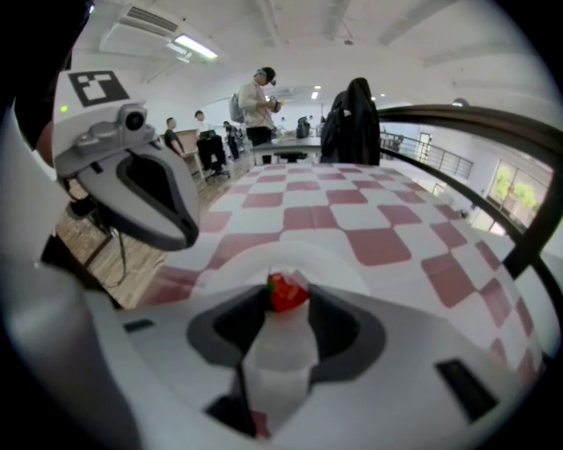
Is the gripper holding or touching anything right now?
Yes, it appears to have a small red and white item between its dark fingertips.
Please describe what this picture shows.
A fisheye view shows a gripper with a small red and white item at its fingertips over a red and white checkered tablecloth, with another gripper-like device on the left and people in a bright, open room behind.
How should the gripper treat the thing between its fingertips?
Hold it with a light, steady grip, in case it is soft or easily crushed.
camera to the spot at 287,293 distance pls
It's about 10.4 cm away.
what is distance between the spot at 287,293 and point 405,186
I get 42.7 cm.
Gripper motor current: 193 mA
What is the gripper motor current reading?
The gripper motor current is 193 mA.
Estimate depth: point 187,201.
8.8 cm from the camera.
